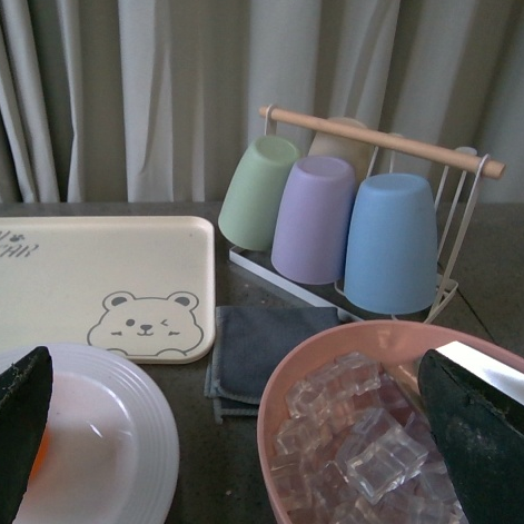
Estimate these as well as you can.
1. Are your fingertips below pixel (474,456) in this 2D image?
No.
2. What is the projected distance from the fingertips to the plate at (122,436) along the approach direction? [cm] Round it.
14 centimetres forward.
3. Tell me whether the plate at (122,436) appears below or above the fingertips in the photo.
In the photo, the plate at (122,436) is below the fingertips.
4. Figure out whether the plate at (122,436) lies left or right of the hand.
Left, no doubt.
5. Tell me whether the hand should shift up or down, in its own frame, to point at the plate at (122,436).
Shift down.
